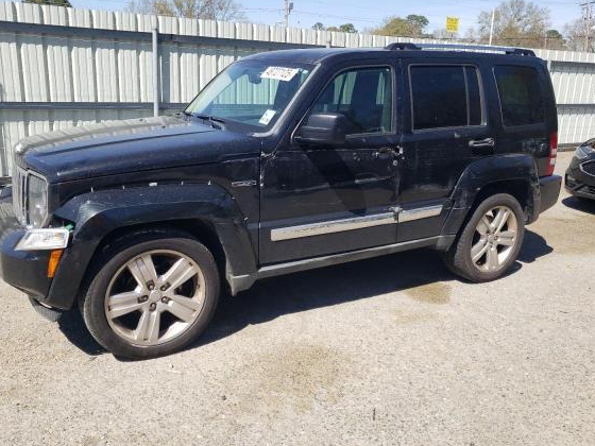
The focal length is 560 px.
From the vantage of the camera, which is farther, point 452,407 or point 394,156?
point 394,156

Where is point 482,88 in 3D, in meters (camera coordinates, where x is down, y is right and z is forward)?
(-1.16, 1.60, 4.86)

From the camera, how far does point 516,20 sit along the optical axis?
61.3 metres

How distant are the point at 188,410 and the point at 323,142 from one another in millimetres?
1920

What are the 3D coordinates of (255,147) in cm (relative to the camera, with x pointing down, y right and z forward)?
(-51, -28, 375)

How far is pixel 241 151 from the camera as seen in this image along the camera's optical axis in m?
3.70

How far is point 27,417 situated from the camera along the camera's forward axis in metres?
3.02

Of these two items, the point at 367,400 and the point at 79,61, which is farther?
the point at 79,61

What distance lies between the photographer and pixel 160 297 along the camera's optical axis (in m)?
3.61

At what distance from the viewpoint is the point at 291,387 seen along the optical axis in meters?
3.42

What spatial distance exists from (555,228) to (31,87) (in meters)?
7.60

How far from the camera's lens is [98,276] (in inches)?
133

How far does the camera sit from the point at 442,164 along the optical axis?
4.62 meters

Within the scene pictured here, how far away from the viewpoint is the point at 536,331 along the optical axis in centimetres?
429

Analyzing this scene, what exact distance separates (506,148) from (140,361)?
3.56 m

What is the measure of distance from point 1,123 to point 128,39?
2269 mm

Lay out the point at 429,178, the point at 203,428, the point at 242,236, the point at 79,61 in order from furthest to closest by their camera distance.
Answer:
the point at 79,61 → the point at 429,178 → the point at 242,236 → the point at 203,428

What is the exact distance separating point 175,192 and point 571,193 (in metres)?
6.78

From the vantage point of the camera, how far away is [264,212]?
3854mm

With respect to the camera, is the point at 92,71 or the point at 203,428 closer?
the point at 203,428

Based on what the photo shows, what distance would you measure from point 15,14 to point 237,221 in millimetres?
6156

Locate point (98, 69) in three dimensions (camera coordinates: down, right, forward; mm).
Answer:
(-2362, -3065, 8628)

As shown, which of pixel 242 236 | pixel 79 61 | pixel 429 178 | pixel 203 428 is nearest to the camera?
pixel 203 428
